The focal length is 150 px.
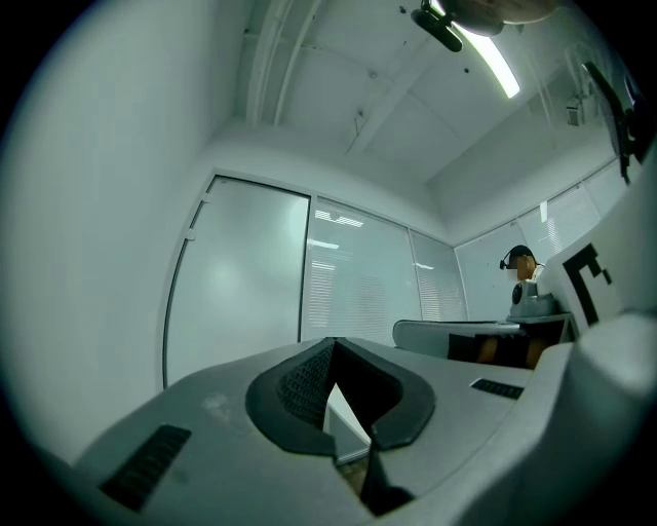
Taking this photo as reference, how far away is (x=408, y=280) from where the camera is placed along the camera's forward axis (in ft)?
5.217

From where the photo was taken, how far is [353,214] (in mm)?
1533

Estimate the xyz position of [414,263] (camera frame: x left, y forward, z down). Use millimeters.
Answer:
(-998, 1722, 14)

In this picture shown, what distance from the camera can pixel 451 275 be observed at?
2051 mm

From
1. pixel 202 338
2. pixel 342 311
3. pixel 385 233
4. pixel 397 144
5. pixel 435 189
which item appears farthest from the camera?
pixel 435 189

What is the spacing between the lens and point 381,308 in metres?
1.339

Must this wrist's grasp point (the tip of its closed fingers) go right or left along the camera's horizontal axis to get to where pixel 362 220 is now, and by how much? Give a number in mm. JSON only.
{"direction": "right", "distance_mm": 327}

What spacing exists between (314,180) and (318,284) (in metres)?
1.031

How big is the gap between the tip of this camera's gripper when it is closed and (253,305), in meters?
1.001

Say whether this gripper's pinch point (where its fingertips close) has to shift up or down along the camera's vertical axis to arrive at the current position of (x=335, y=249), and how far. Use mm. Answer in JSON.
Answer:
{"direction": "up", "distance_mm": 166}

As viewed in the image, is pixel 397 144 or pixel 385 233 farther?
pixel 397 144

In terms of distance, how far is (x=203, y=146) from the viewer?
101.1 cm

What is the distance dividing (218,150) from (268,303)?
4.923ft

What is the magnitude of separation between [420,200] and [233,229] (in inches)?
105.65

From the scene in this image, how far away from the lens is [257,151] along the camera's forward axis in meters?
1.269

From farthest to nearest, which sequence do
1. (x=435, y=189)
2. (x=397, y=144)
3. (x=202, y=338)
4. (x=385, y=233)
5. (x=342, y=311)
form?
(x=435, y=189), (x=397, y=144), (x=385, y=233), (x=342, y=311), (x=202, y=338)

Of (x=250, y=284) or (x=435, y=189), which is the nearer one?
(x=250, y=284)

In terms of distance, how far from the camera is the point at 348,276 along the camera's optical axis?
50.83 inches

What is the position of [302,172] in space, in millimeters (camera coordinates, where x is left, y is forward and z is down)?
(284, 1412, -905)

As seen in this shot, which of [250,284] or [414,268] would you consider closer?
[250,284]

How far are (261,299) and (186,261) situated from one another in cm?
58.3

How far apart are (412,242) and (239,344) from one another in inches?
79.68

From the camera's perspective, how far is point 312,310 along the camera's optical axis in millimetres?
1078

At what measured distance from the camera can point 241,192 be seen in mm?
1118

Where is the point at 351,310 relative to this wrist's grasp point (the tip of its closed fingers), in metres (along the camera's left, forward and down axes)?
(-0.161, 1.102, 0.338)

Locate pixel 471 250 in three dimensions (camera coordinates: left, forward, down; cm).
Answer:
(-236.4, 207.1, -20.5)

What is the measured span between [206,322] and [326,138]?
2.419 m
